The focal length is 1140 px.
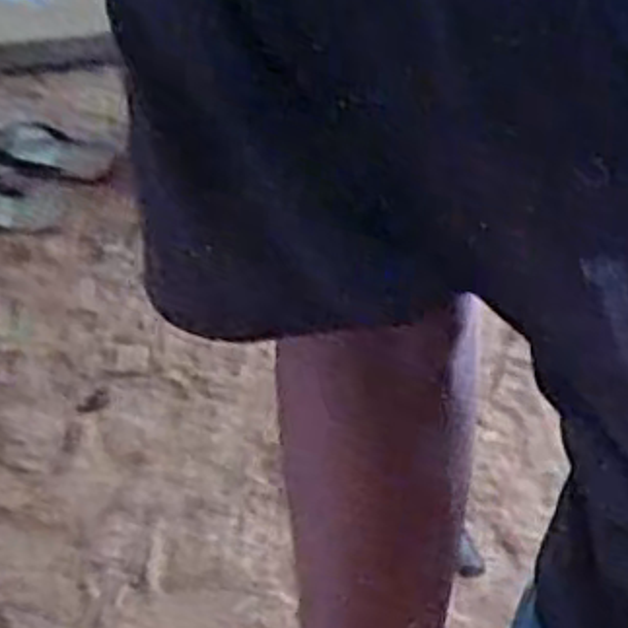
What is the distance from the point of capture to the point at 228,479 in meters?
1.45

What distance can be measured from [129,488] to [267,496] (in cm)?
17.7

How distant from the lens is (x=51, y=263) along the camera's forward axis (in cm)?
164.9

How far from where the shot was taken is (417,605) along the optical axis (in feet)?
1.55

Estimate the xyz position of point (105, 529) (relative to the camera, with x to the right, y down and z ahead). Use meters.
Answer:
(-0.254, 0.269, 1.440)

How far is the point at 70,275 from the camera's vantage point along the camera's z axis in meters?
1.64

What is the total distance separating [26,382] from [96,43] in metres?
0.53

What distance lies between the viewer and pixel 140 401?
1.54 meters

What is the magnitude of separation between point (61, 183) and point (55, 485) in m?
0.45

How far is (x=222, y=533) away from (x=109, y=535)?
0.458 ft

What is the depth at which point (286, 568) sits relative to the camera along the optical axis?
138.5cm

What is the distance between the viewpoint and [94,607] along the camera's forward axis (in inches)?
54.88

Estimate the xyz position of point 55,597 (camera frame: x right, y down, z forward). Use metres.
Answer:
(-0.311, 0.346, 1.413)

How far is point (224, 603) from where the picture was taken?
4.503 feet

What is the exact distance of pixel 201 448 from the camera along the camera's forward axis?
1480 mm

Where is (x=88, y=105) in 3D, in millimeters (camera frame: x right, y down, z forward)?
(-318, -294, 1732)

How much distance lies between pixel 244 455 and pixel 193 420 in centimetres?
8.5
